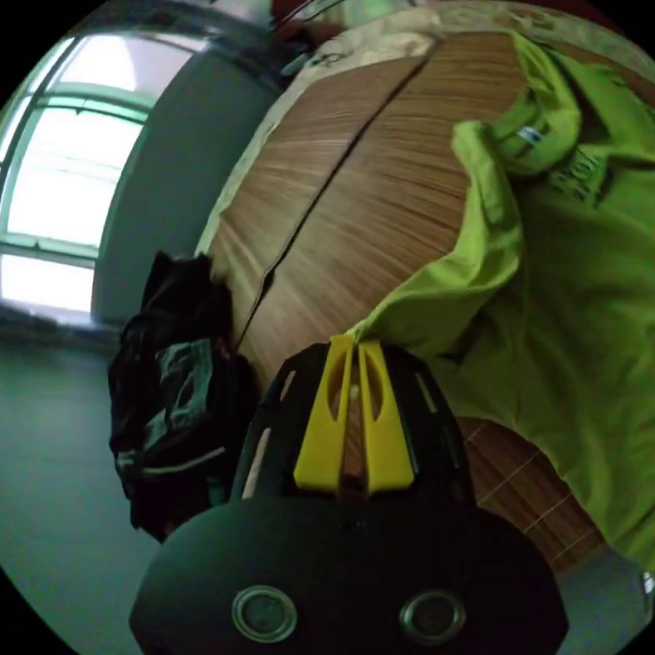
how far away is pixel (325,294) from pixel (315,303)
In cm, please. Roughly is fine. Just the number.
3
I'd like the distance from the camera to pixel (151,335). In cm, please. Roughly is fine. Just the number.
75
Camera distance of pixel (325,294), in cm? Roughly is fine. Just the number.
52
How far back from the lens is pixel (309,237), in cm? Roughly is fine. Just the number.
59
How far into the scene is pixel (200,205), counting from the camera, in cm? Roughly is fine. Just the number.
195
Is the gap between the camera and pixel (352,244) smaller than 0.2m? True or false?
false
